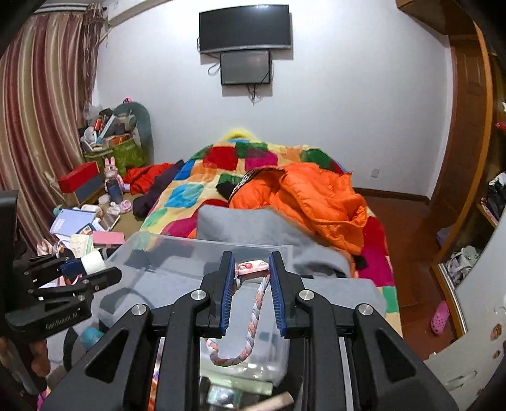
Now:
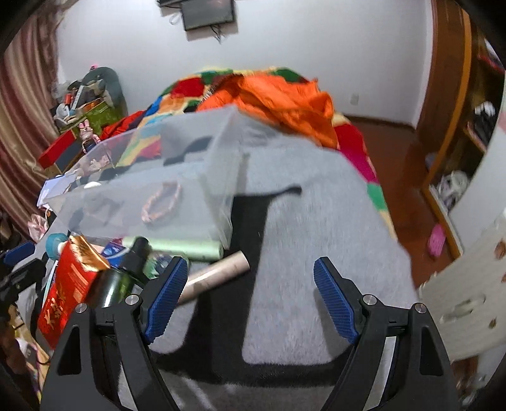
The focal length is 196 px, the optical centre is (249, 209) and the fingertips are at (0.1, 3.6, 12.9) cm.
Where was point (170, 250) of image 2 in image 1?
[228, 386]
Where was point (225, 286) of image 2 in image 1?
out of view
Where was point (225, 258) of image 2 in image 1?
[275, 396]
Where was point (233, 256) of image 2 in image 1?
[282, 395]
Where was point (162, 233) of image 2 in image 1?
[221, 372]
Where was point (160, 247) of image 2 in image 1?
[218, 382]
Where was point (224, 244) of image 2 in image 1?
[275, 384]
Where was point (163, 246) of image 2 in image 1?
[221, 382]
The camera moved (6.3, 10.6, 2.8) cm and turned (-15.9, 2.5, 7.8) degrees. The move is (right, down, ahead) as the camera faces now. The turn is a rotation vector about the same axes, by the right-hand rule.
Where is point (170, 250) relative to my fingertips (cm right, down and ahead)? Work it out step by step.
Same point in image 1: (228, 386)
Lens distortion: too large to triangulate
Depth by eye ≈ 16.0 cm
Right of the camera ≈ -6.9 cm
Down from the camera ≈ 3.5 cm
Offset = (right, down, depth) - fingertips = (-6.9, 3.5, 16.0) - (0.1, 3.6, 12.9) = (-7.0, -0.1, 3.1) cm
Would closing now pinch that exact spot? no
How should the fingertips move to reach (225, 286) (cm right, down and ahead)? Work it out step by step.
Same point in image 1: out of view, so can't triangulate
Depth by eye ≈ 14.6 cm
Right of the camera ≈ -1.9 cm
Down from the camera ≈ 6.0 cm
Offset = (right, down, depth) - fingertips = (-1.9, 6.0, 14.6) - (0.1, 3.6, 12.9) = (-2.0, 2.4, 1.7) cm
Would closing now pinch that exact spot? no
